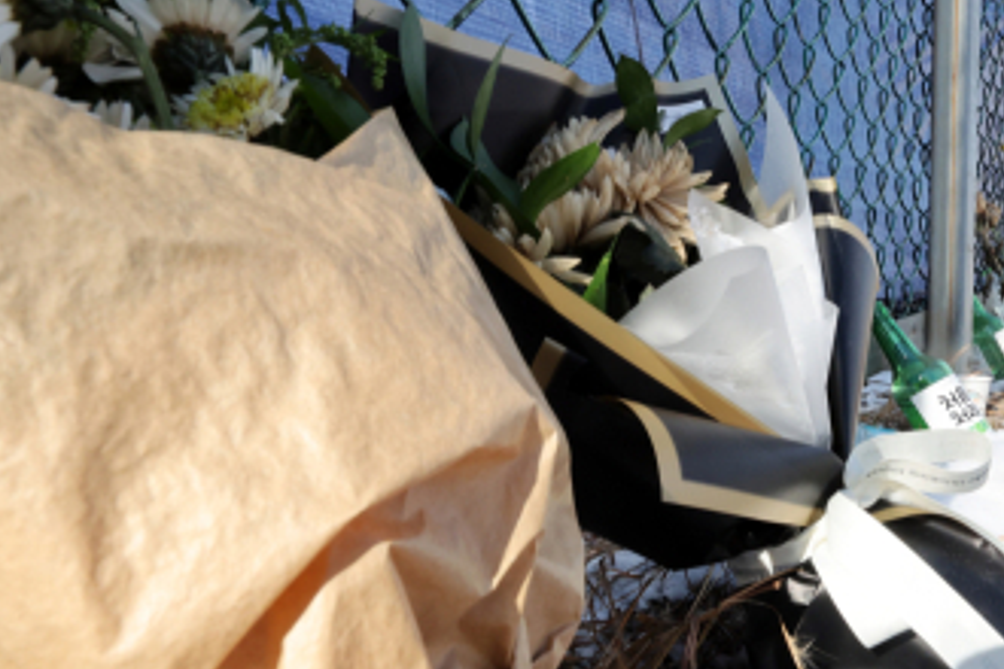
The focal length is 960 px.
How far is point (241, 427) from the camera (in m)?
0.318
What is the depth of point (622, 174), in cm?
61.8
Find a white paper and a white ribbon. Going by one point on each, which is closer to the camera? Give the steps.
White paper: pixel (789, 293), depth ≈ 61.0 cm
White ribbon: pixel (908, 579), depth ≈ 51.7 cm
Compare the depths: 51.7 < 61.0
Answer: white ribbon
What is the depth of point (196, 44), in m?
0.435
